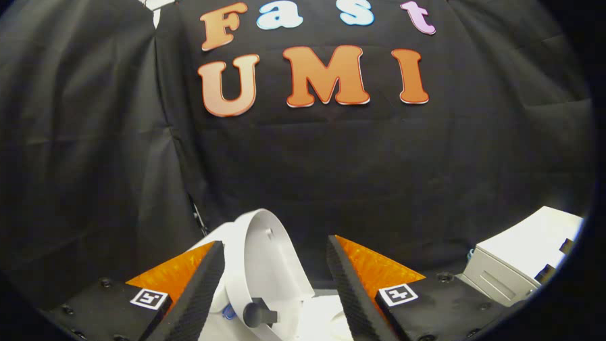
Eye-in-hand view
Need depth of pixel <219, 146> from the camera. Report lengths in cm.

~100.6 centimetres.

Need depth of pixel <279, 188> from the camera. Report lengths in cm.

~103.9 centimetres.

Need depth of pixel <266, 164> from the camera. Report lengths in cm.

~101.5 centimetres.

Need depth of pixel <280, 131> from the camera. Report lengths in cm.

~98.2 centimetres.

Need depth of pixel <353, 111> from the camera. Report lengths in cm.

~95.7 centimetres.

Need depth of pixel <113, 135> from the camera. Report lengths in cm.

~69.7 centimetres.

